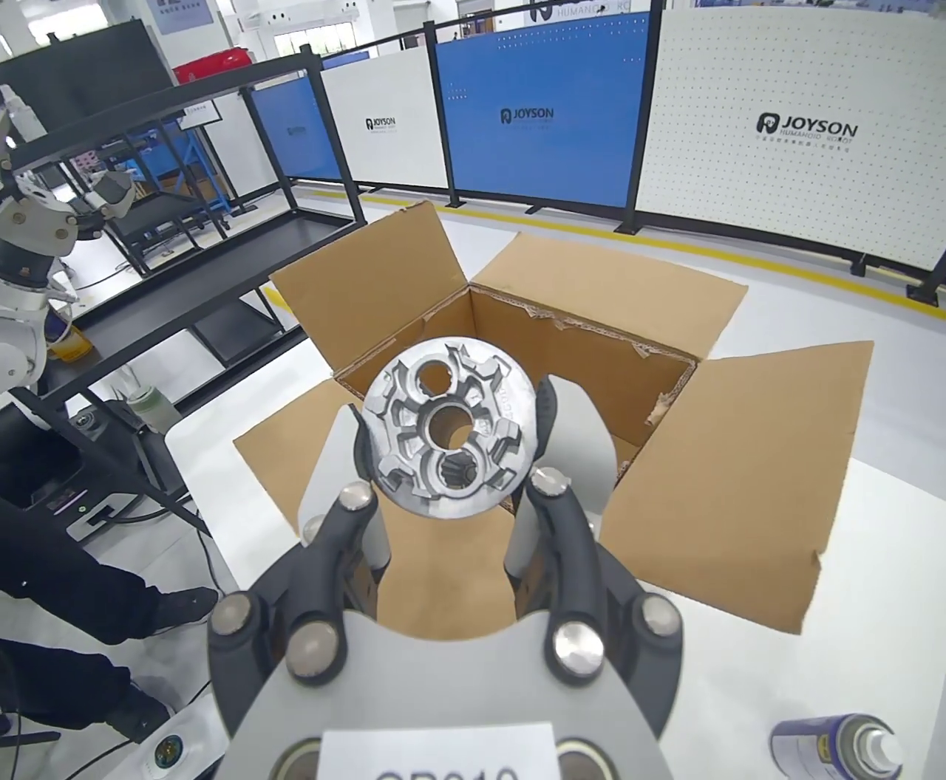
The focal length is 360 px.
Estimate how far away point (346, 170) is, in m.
0.832
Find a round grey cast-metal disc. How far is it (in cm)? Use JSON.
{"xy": [429, 475], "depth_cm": 11.8}
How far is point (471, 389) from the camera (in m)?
0.124
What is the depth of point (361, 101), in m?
2.846
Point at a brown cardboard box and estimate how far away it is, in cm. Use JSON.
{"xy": [720, 512], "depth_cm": 20.5}
